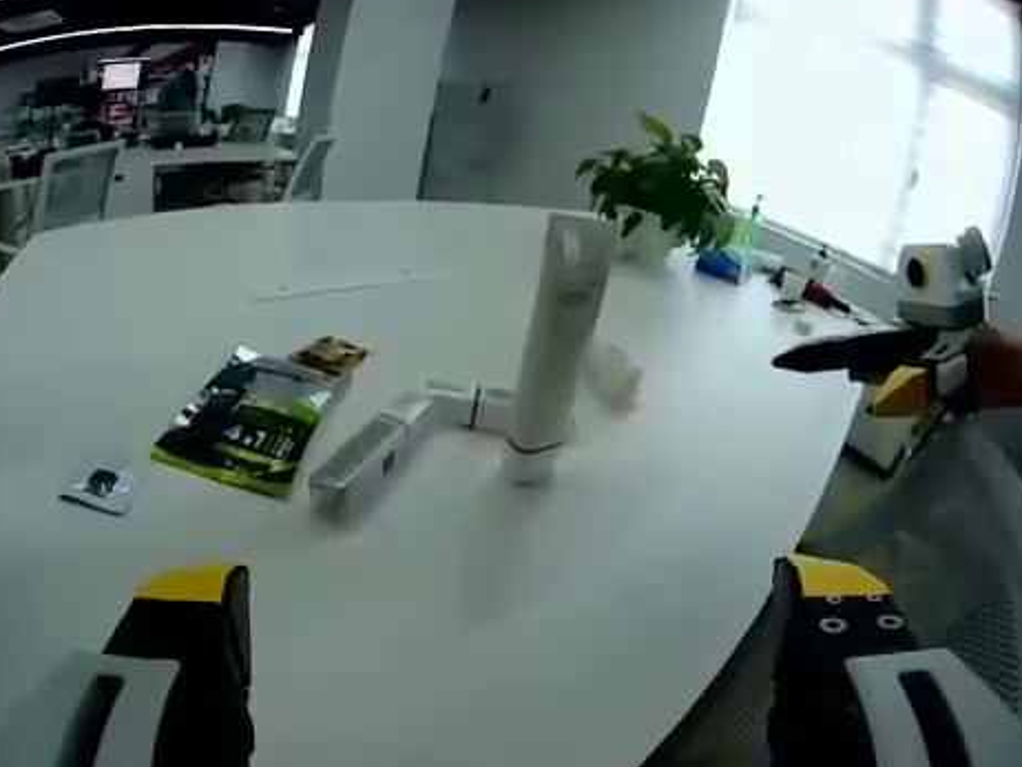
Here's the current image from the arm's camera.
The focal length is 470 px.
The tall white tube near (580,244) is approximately 3.7 cm in width.
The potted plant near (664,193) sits 98.4 cm from the camera.
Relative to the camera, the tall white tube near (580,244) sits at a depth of 25.4 cm.
